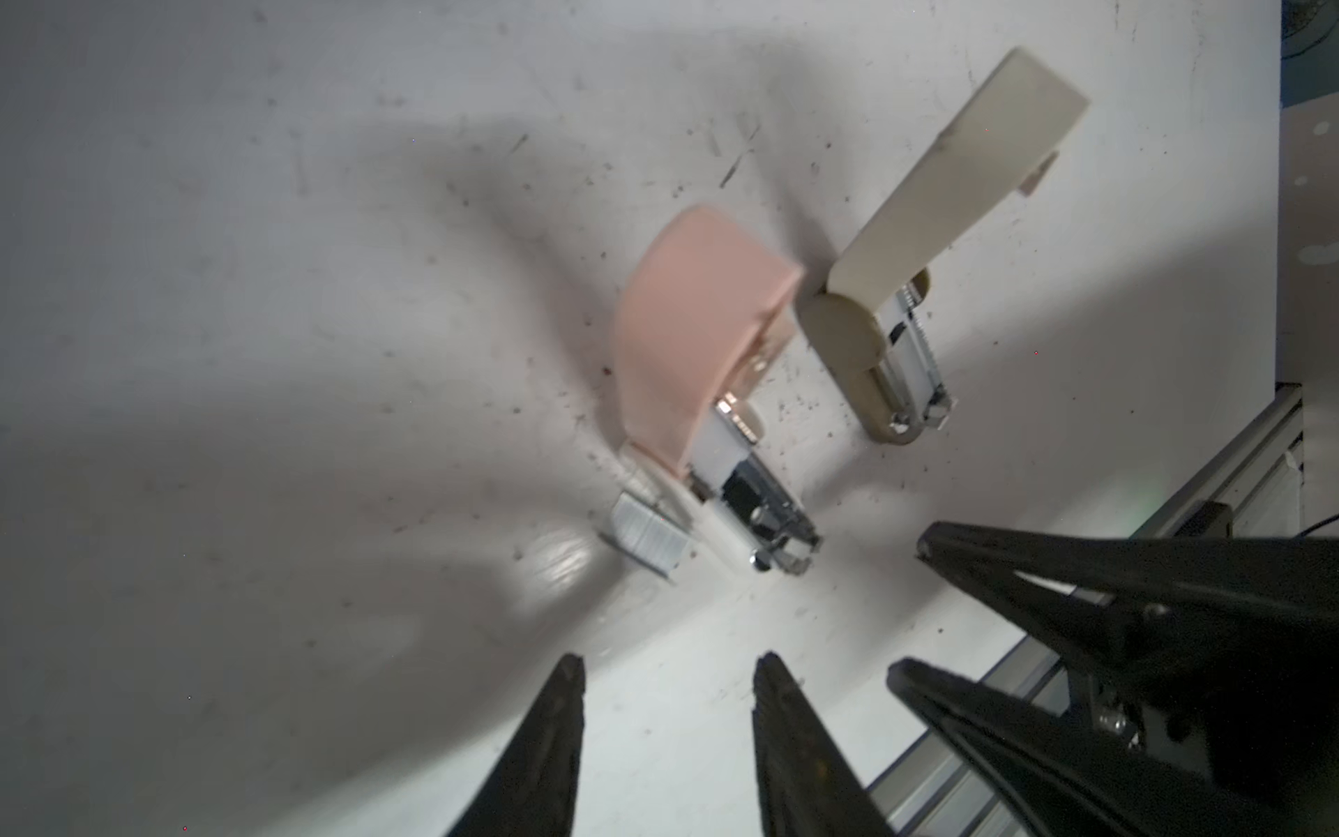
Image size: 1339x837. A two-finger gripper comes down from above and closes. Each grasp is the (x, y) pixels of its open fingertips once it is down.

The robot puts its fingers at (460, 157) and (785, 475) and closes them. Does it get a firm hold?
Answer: Yes

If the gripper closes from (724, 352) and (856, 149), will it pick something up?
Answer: No

